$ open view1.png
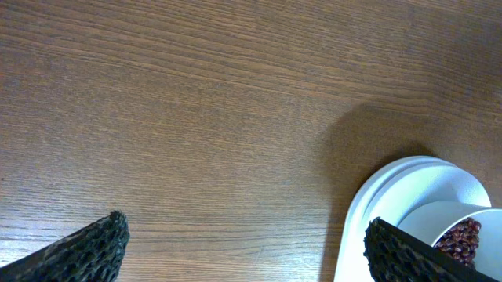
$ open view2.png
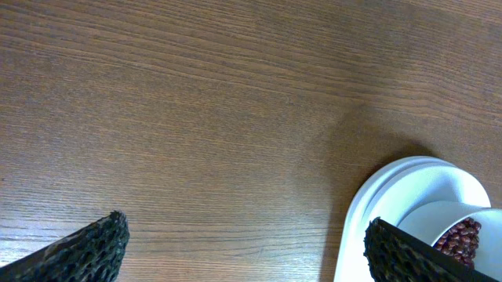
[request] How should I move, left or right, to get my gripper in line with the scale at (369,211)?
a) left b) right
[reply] b)
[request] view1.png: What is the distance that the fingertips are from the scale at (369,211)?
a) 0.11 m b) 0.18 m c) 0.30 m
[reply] b)
